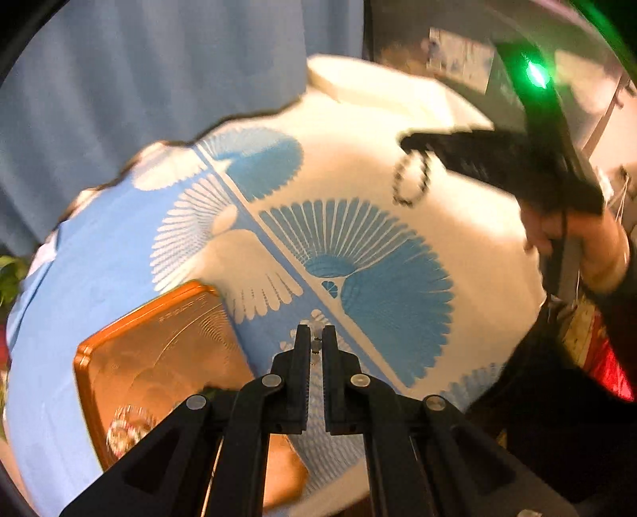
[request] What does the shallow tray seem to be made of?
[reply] Shiny copper-coloured metal
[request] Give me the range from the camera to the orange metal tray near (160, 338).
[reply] About 0.235 m.
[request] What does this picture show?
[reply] A black two-jaw gripper points toward a round table with a blue and white patterned cloth and a copper-coloured tray, while a hand on the right holds a black device with a glowing green light.
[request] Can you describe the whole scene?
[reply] A table covered with a blue and cream cloth decorated with fan shapes fills the middle of the view, with a shiny orange-brown tray holding a small beaded or jewelled item on its left. A black gripper reaches in from the bottom, and a person's hand on the right grips a black device with a bright green light. A blue curtain hangs behind the table, with some green leaves at the left edge.
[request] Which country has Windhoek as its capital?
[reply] Windhoek is the capital of Namibia.
